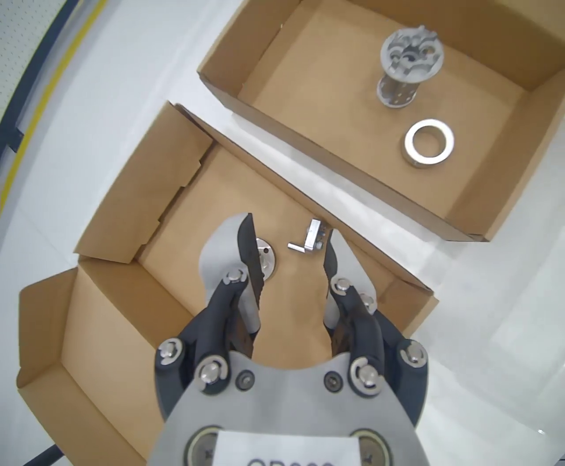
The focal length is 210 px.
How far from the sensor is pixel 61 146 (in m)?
0.33

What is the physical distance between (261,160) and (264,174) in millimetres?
36

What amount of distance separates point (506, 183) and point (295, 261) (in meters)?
0.21

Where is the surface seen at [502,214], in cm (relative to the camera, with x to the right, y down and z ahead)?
(17.4, -1.5, 15.4)

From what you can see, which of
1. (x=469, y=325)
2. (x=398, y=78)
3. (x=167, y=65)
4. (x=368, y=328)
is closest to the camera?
(x=368, y=328)

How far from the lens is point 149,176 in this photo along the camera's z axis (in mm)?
225

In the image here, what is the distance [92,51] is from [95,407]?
0.56 m

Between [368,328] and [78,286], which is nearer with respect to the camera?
[368,328]

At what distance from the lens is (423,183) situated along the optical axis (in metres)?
0.23

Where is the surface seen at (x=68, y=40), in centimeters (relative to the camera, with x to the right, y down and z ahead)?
(-39.3, -35.6, 33.3)

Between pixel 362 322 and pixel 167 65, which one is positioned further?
pixel 167 65

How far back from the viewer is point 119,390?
0.25 m

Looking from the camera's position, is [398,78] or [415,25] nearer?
[398,78]

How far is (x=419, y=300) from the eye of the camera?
0.571ft

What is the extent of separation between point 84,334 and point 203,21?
0.45 metres

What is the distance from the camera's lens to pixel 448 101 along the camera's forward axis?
0.721ft

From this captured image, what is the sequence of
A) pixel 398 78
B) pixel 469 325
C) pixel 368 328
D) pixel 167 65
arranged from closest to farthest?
pixel 368 328 < pixel 398 78 < pixel 469 325 < pixel 167 65

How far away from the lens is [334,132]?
24.6 centimetres

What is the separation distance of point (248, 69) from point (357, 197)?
20.6 cm

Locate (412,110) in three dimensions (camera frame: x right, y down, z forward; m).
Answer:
(0.147, -0.139, 0.228)

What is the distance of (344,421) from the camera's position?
0.170ft

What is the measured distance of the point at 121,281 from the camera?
24.3cm

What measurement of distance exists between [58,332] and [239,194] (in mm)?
301
